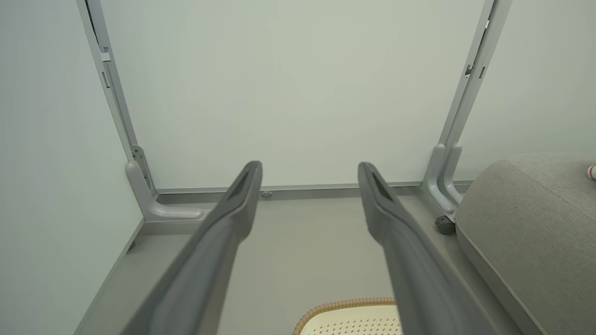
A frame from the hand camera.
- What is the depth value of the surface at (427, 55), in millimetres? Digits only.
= 623
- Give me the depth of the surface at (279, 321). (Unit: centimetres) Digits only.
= 52.8
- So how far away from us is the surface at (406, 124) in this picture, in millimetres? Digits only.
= 728
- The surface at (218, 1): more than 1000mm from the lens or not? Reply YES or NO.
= NO
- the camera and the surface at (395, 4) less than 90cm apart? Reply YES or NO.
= YES
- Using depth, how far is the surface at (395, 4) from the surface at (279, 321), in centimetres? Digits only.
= 77.5
